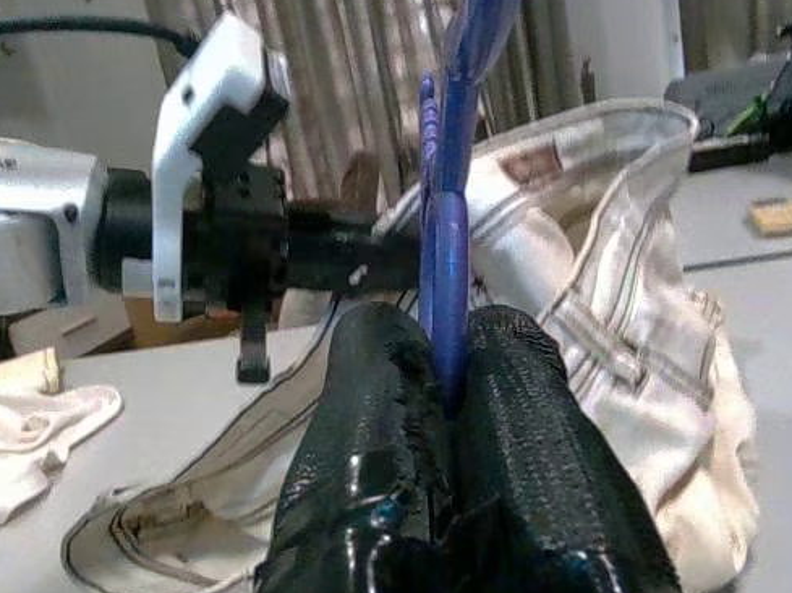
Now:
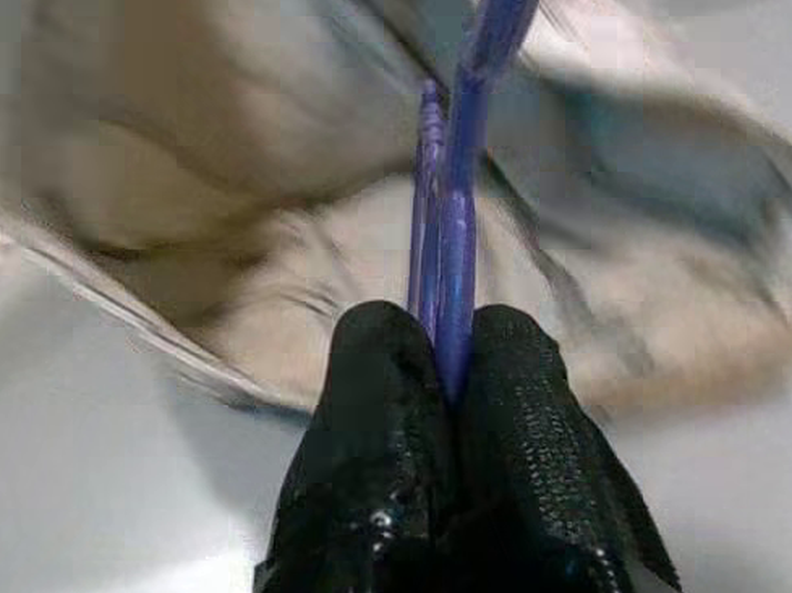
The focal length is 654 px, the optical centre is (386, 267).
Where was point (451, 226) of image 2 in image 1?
moved
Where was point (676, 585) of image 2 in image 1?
on the gripper
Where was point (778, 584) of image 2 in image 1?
out of view
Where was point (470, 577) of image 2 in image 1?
on the gripper
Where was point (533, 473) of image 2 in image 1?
on the gripper
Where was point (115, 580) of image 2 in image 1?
out of view
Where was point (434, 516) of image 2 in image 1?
on the gripper
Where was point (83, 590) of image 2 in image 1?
out of view
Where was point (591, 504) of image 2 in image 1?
on the gripper
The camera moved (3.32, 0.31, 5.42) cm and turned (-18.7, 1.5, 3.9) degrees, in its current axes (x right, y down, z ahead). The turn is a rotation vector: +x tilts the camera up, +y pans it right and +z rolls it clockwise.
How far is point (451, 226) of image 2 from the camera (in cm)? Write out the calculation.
In image 1: it moved, so can't triangulate
Depth by eye ≈ 8.9 cm
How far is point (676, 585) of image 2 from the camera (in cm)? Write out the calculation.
In image 1: it moves with the camera, so can't triangulate
Depth by eye ≈ 5.8 cm
